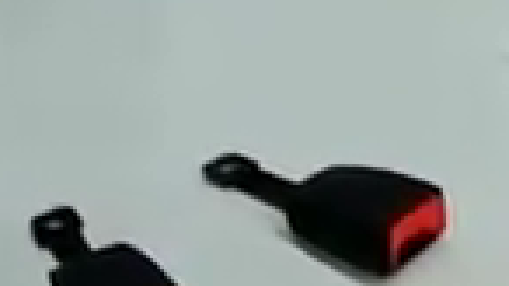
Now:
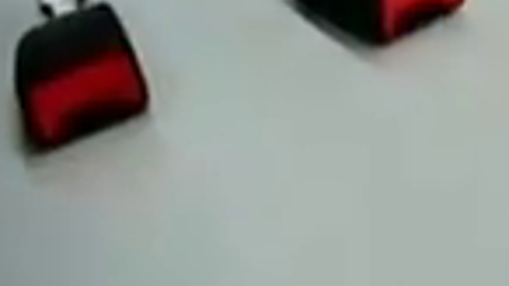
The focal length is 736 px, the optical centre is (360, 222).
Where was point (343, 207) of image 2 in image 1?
out of view
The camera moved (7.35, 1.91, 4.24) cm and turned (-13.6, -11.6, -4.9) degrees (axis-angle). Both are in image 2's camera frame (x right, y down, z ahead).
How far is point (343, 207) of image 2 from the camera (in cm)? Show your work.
Same point in image 1: out of view, so can't triangulate
Depth ≈ 22.9 cm
